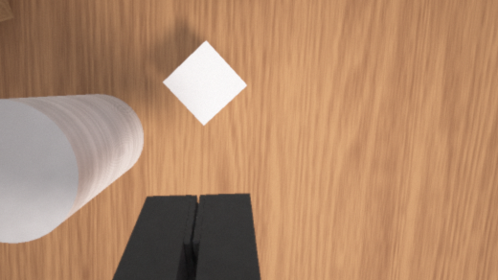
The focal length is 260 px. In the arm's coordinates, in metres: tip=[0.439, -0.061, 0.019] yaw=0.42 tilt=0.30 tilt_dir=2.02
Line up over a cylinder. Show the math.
Cylinder: at (32, 161)
Spot straight below the gripper: (215, 156)
Gap right in the picture ≈ -0.055 m
Gap up in the picture ≈ 0.017 m
Picture right, in the arm's axes = (cos(yaw), sin(yaw)) = (cos(0.42), sin(0.42)) = (0.913, 0.408)
Picture up, in the arm's axes = (-sin(yaw), cos(yaw)) = (-0.408, 0.913)
Move = gap right × picture right + gap up × picture up = -0.055 × (0.913, 0.408) + 0.017 × (-0.408, 0.913) = (-0.057, -0.007) m
Target = tip + move = (0.439, -0.061) + (-0.057, -0.007) = (0.382, -0.068) m
Distance to move = √((-0.057)² + (-0.007)²) = 0.057 m
Lined up already (within 0.02 m)? 0.057 ≥ 0.02, so no
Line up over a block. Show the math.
Block: at (204, 82)
Spot straight below the gripper: (215, 156)
Gap right in the picture ≈ -0.001 m
Gap up in the picture ≈ 0.041 m
Picture right, in the arm's axes = (cos(yaw), sin(yaw)) = (cos(0.42), sin(0.42)) = (0.913, 0.408)
Picture up, in the arm's axes = (-sin(yaw), cos(yaw)) = (-0.408, 0.913)
Move = gap right × picture right + gap up × picture up = -0.001 × (0.913, 0.408) + 0.041 × (-0.408, 0.913) = (-0.018, 0.037) m
Target = tip + move = (0.439, -0.061) + (-0.018, 0.037) = (0.421, -0.024) m
Distance to move = √((-0.018)² + 0.037²) = 0.041 m
Lined up already (within 0.02 m)? 0.041 ≥ 0.02, so no
